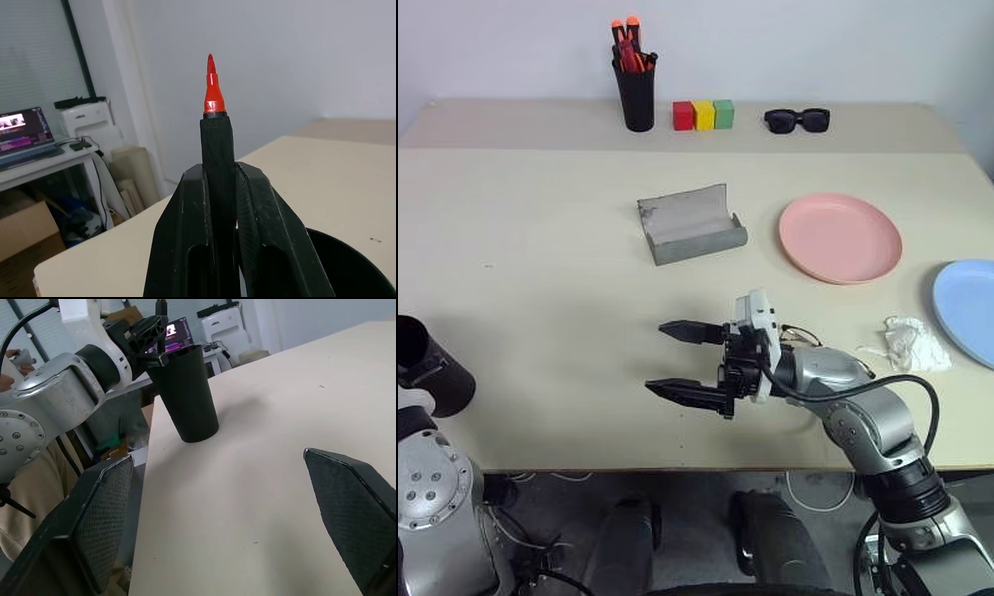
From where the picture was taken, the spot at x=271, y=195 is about 0.072 m away.
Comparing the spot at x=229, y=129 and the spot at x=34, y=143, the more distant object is the spot at x=34, y=143.
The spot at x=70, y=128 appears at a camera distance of 1.359 m.
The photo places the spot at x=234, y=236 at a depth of 0.086 m.
